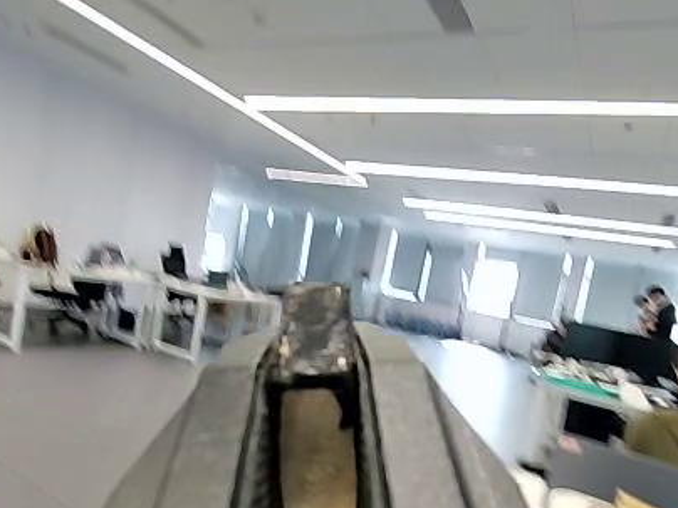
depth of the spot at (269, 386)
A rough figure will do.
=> 3 inches.
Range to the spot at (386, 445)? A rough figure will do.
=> 2 inches.
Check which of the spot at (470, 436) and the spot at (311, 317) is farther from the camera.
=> The spot at (311, 317).
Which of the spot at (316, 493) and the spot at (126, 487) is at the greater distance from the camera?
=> The spot at (316, 493).
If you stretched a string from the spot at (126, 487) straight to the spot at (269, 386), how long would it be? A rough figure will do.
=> 1 inch.
